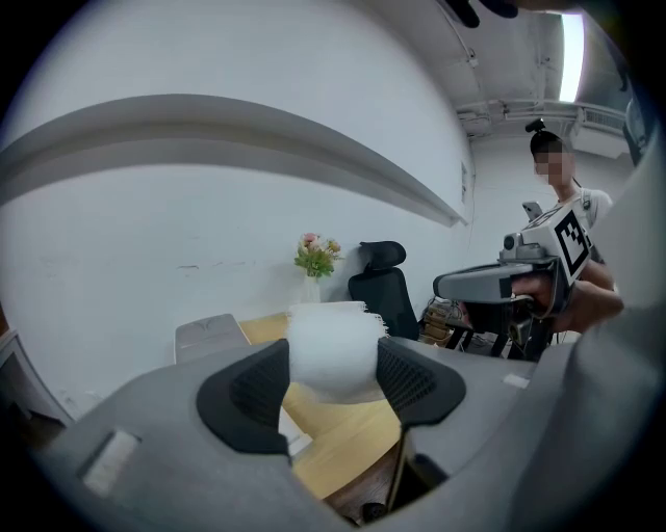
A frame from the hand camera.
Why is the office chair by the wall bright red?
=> The office chair by the wall is actually black, not red.
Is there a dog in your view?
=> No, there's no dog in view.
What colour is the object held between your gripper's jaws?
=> The object between my gripper's jaws is white.
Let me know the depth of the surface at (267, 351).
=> I'd estimate 7.3 cm.
